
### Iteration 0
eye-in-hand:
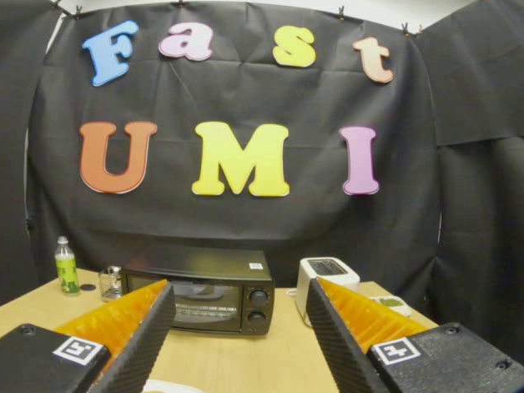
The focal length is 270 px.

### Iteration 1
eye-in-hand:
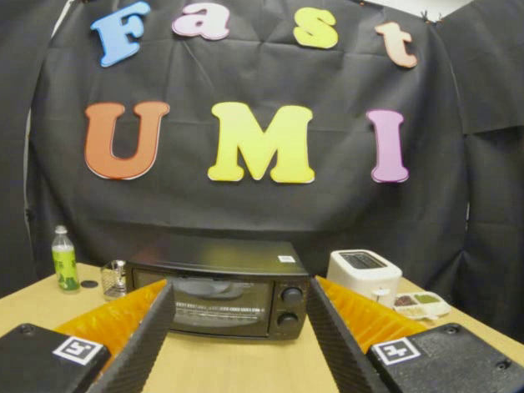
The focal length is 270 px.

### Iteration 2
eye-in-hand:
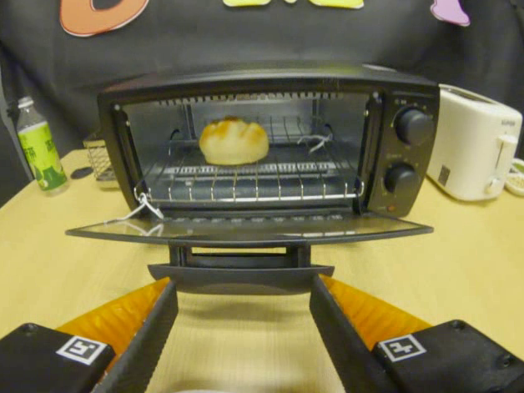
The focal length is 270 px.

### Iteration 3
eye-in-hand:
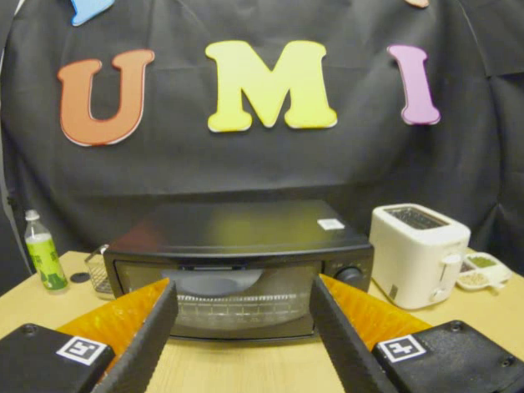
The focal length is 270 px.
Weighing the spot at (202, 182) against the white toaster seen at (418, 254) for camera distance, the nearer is the white toaster seen at (418, 254).
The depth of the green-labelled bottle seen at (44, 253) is 15.6 inches.
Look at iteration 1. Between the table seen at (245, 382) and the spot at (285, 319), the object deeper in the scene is the spot at (285, 319).
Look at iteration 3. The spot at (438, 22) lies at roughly 25.3 inches from the camera.
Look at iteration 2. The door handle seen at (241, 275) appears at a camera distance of 6.0 inches.
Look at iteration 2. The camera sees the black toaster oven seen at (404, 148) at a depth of 9.2 inches.
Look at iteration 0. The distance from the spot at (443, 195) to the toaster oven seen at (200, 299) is 42.3 inches.
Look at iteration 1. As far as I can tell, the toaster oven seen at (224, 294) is 17.1 inches from the camera.
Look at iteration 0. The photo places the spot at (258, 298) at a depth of 20.2 inches.
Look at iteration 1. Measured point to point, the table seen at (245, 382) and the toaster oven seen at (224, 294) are 7.3 inches apart.
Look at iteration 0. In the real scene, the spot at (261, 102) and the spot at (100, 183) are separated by 28.0 inches, point to point.
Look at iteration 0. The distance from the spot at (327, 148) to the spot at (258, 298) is 28.0 inches.
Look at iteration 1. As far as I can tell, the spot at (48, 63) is 28.6 inches from the camera.
